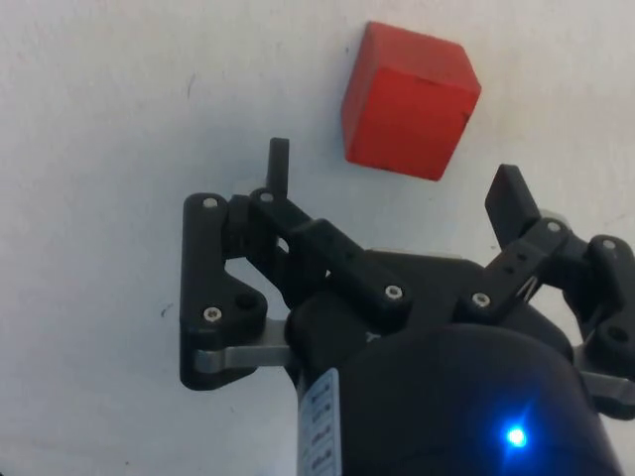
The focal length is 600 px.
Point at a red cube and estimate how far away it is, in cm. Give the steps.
Location: (409, 102)
Edges: (390, 170), (429, 36)
Apparent size = sqrt((429 - 390)^2 + (170 - 36)^2) = 140 px
Actual size ≈ 6.6 cm
Depth = focal length * actual size / apparent size = 600 * 6.6 / 140 = 28.3 cm
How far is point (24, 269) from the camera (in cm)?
39.4
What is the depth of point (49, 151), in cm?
33.6
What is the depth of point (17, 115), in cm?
32.2
